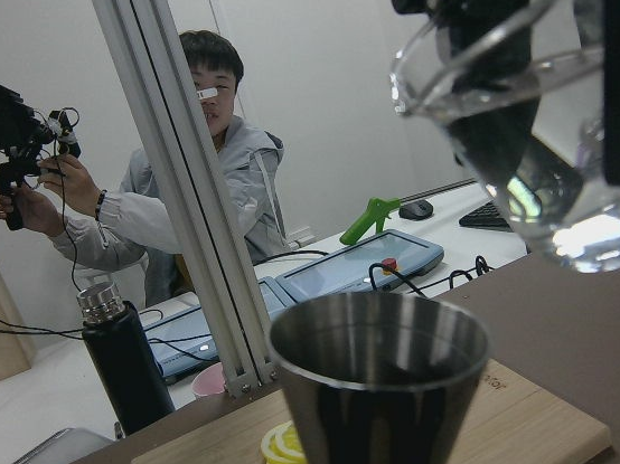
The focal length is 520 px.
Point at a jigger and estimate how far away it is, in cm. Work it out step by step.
Pixel: (397, 418)
Edge pixels: (283, 391), (473, 391)
Span in pixels = 473 - 283 = 190 px
Physical span ≈ 5.3 cm
Distance from the camera = focal length * physical span / span in pixels = 520 * 5.3 / 190 = 14.5 cm
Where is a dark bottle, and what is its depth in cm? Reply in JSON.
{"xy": [114, 335], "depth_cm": 64.8}
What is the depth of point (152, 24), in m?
0.469
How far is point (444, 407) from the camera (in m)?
0.137
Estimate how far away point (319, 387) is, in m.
0.134
